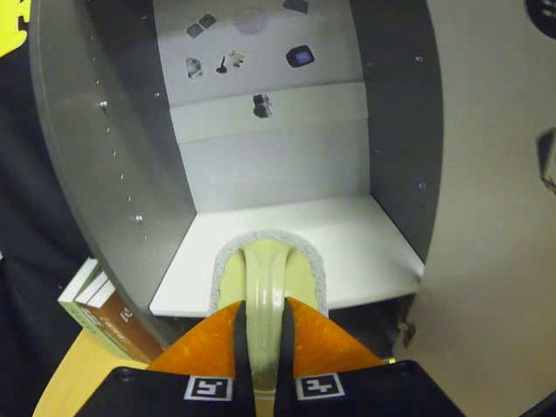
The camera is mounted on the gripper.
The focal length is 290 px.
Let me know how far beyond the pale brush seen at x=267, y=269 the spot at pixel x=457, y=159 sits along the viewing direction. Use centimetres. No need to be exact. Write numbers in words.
five centimetres
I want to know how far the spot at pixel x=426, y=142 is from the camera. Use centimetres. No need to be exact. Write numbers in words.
twenty-nine centimetres
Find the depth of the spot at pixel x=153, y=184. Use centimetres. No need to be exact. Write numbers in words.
thirty-nine centimetres
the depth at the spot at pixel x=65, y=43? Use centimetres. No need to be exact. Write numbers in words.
eighteen centimetres
